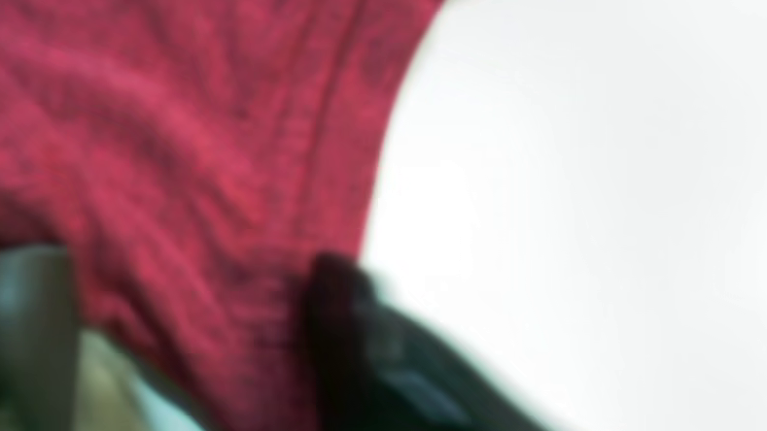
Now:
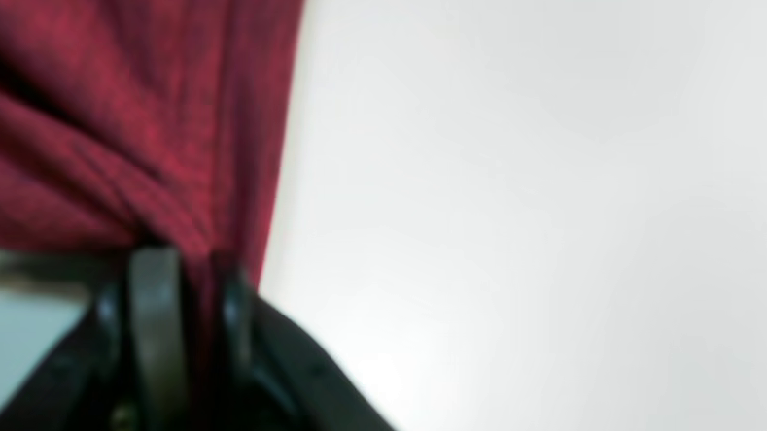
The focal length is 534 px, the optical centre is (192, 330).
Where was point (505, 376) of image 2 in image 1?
out of view
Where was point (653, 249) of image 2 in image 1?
out of view
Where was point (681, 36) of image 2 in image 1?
out of view
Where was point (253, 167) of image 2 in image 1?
moved
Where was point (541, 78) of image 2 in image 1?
out of view
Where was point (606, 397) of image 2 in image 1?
out of view
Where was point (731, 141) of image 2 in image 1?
out of view
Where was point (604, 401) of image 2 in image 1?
out of view
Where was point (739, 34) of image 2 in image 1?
out of view
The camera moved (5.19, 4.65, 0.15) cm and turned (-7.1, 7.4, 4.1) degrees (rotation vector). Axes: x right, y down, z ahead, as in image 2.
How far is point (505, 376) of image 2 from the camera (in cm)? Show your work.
Same point in image 1: out of view, so can't triangulate
Depth ≈ 13.3 cm
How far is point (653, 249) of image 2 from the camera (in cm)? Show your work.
Same point in image 1: out of view, so can't triangulate
Depth ≈ 14.0 cm
